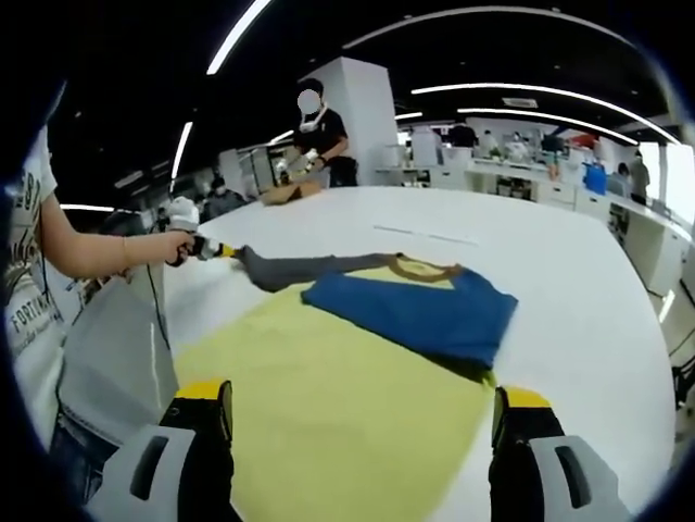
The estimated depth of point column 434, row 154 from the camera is 218.2 centimetres.
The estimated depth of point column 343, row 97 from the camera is 242.4 centimetres.
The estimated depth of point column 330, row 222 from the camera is 72.7 centimetres.
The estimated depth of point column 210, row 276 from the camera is 53.0 centimetres.
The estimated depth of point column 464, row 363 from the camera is 21.4 centimetres.
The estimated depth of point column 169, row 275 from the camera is 61.8 centimetres.
